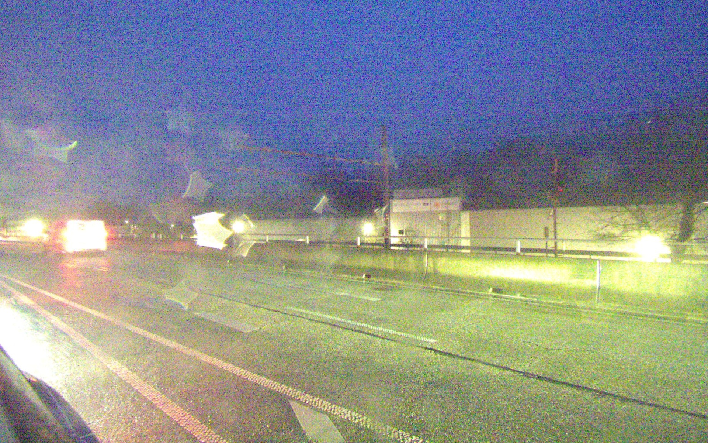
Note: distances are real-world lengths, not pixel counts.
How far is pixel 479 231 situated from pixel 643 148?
2147cm

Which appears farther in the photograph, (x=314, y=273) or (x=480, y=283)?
(x=314, y=273)

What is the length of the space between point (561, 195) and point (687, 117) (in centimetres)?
1784

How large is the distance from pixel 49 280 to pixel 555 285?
1335 centimetres

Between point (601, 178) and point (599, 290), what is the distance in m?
23.0

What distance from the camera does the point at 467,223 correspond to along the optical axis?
45.2 m

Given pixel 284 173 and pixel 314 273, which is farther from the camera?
pixel 284 173

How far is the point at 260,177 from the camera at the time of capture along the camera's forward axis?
20.9 metres

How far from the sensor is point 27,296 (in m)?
8.10

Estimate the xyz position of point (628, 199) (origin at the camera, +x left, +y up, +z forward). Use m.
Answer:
(-17.73, 1.26, 23.28)

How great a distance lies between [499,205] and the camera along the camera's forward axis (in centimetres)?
4258

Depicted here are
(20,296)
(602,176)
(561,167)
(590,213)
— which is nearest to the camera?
(20,296)

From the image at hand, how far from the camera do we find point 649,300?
6.06 metres

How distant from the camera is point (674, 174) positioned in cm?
2199

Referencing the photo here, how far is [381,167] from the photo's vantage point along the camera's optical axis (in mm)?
30289

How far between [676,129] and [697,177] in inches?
157

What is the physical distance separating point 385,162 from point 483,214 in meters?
18.2

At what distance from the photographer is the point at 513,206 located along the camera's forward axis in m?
42.4

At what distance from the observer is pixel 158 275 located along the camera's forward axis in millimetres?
11612

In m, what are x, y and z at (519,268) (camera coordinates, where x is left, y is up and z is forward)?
(-3.49, -0.97, 7.54)

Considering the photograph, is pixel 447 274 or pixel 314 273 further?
pixel 314 273

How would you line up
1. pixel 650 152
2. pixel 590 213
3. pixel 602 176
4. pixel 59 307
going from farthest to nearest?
pixel 590 213, pixel 602 176, pixel 650 152, pixel 59 307

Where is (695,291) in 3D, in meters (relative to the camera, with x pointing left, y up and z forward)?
(-5.41, -1.08, 5.74)
